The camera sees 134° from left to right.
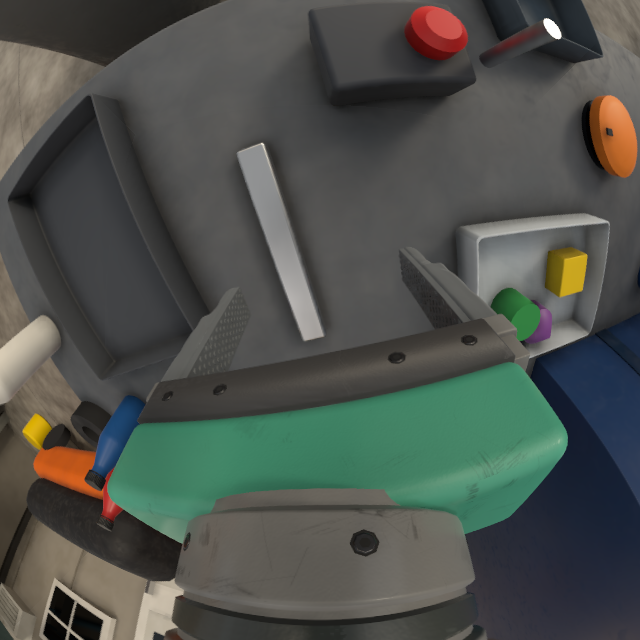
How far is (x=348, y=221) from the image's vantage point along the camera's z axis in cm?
26.7

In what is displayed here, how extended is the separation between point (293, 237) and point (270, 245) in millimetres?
24

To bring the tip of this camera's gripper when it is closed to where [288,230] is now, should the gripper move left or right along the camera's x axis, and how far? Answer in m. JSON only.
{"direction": "left", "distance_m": 0.031}

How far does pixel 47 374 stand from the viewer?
1.380 metres

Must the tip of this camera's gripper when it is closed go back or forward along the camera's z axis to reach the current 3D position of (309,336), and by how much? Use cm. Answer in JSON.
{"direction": "forward", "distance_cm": 12.9}

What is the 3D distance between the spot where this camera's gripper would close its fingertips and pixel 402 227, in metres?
0.141

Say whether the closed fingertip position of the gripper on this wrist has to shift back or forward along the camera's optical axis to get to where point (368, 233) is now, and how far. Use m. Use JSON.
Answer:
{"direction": "forward", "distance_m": 0.089}

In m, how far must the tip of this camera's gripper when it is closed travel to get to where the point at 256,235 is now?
0.128

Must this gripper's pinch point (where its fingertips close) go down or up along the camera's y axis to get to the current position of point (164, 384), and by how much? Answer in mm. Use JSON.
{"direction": "down", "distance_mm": 48}

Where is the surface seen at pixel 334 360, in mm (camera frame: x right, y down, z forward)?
(4, 11, 74)

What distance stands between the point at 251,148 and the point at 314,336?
0.692ft

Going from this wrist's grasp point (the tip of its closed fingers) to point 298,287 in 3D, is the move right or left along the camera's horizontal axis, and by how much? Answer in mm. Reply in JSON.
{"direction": "left", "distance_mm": 23}

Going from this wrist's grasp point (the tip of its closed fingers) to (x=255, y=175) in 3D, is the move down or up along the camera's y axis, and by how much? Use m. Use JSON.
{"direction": "up", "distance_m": 0.110}

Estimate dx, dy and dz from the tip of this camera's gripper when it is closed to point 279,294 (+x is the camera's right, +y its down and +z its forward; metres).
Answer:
(-0.046, -0.004, 0.123)

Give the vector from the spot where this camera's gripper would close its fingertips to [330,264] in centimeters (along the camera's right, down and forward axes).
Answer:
(1.1, -3.4, 10.6)

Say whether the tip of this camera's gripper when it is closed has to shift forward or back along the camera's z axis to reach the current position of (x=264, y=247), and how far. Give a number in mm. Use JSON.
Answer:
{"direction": "forward", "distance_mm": 96}

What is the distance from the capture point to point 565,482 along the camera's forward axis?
0.847 feet

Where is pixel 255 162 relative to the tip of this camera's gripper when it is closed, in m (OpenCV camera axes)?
(-0.060, -0.121, 0.037)

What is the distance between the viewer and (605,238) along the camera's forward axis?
0.212 metres
